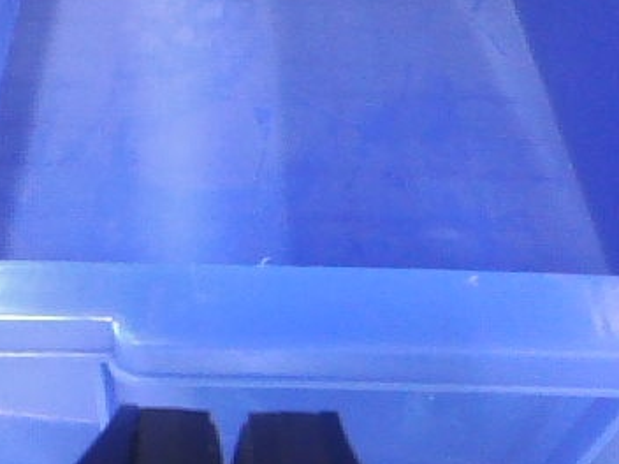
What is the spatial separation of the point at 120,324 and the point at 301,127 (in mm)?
304

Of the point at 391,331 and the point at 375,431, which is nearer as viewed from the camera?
the point at 391,331

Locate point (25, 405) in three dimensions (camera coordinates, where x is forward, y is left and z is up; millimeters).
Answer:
(221, 74, -46)

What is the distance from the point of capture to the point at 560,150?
483 millimetres

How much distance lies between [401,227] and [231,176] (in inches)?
3.50

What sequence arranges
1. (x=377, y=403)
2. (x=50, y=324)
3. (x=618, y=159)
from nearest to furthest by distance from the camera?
(x=50, y=324) → (x=377, y=403) → (x=618, y=159)

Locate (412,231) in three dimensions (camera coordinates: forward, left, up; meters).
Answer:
(0.434, -0.050, 0.000)

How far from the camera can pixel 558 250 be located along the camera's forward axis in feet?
1.436

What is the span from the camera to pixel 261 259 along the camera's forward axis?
411 millimetres

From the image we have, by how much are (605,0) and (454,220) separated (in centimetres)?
12.9

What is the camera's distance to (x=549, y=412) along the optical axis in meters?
0.237

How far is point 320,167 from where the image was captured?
1.492 feet

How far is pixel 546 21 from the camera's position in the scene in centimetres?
51.9

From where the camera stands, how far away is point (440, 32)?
542 mm

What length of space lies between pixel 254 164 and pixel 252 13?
0.424 feet

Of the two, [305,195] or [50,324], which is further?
[305,195]

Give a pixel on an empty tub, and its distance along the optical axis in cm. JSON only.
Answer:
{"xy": [243, 322], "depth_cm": 18.5}

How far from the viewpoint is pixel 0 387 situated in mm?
213
